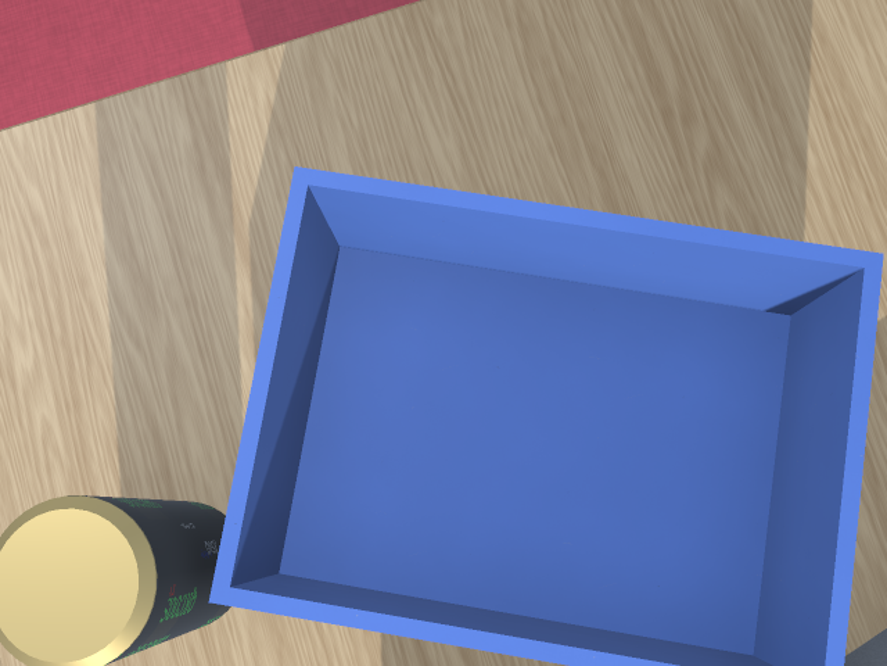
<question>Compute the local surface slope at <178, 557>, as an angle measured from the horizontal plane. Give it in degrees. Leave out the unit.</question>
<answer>90</answer>
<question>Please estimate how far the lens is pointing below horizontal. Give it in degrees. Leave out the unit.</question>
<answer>80</answer>
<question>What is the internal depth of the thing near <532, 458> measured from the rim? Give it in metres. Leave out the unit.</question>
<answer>0.087</answer>
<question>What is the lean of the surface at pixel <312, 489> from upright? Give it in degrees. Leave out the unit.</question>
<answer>90</answer>
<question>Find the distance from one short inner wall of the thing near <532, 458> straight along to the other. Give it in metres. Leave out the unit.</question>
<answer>0.198</answer>
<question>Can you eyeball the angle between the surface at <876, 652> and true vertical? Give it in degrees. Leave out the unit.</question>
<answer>0</answer>
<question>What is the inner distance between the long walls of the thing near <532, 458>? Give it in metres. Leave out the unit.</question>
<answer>0.142</answer>
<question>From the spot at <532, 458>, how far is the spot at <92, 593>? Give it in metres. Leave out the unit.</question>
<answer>0.194</answer>
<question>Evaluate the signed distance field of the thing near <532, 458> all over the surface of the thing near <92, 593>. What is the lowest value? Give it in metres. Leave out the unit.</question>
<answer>0.008</answer>
